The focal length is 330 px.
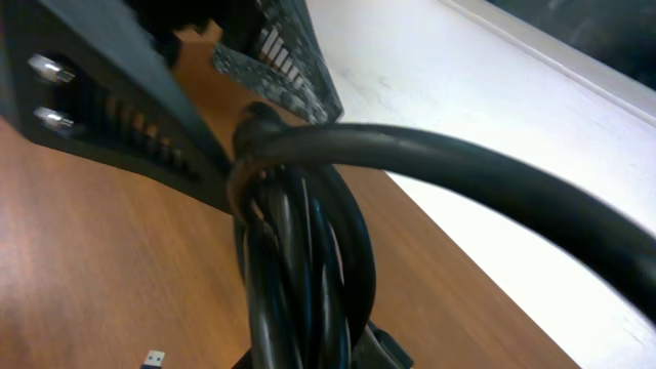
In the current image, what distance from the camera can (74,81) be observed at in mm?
99

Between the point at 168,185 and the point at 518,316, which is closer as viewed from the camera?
the point at 168,185

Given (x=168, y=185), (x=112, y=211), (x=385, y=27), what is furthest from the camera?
(x=385, y=27)

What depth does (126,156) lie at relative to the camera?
108 millimetres

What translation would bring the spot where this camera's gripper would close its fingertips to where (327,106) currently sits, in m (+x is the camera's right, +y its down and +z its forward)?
(0.001, -0.070, 0.058)

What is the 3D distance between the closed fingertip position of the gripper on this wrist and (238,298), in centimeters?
41.8

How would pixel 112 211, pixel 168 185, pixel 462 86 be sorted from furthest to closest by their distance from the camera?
1. pixel 462 86
2. pixel 112 211
3. pixel 168 185

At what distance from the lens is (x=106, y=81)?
3.38 inches

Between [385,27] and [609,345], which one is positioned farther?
[385,27]

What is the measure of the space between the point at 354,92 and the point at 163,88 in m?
0.758

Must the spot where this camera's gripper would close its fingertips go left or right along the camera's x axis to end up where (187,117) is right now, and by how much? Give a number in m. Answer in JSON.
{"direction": "left", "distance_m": 0.039}

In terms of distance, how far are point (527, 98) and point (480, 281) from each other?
349 mm

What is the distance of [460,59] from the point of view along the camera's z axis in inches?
23.71

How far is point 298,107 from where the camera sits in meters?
0.160

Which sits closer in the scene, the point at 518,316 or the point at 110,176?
the point at 110,176

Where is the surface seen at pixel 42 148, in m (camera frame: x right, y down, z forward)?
(-0.469, -0.058, 0.546)

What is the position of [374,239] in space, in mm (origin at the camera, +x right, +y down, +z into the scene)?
(95, 108, 639)

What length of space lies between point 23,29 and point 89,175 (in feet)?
1.818

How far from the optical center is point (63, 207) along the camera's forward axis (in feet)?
1.591

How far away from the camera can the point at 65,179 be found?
0.517 metres

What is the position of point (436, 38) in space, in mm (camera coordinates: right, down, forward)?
(210, -274, 627)

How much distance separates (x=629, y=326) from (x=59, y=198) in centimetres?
88.8

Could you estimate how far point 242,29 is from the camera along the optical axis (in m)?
0.159

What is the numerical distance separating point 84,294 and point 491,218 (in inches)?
25.98

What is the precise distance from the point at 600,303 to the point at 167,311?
25.80 inches

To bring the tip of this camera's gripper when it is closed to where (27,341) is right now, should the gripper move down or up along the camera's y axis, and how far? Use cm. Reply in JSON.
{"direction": "down", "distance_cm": 14.0}

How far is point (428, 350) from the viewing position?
0.510 m
